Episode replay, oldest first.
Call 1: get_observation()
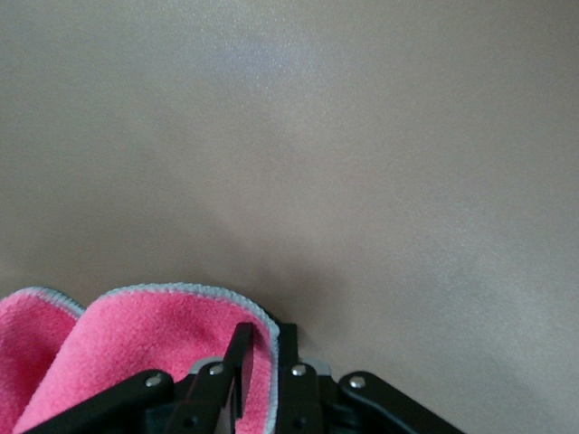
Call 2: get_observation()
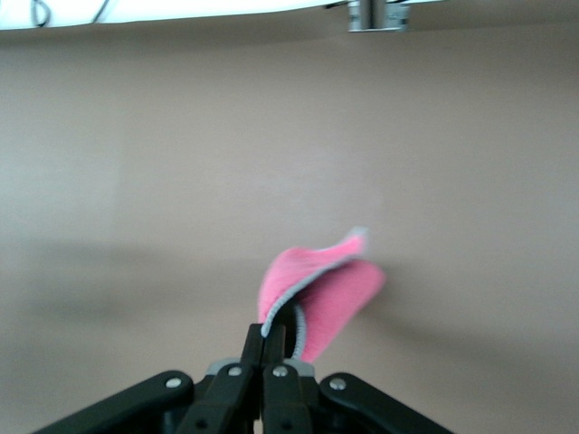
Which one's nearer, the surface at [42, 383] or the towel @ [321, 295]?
Looks like the towel @ [321, 295].
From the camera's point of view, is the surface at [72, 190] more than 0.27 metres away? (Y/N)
Y
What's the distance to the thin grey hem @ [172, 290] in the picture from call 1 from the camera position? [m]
The camera is 0.153 metres from the thin grey hem @ [172, 290] in the picture from call 1.
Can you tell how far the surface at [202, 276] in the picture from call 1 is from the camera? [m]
I'd say 0.159 metres.
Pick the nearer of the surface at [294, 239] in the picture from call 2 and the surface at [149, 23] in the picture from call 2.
Looks like the surface at [294, 239] in the picture from call 2.
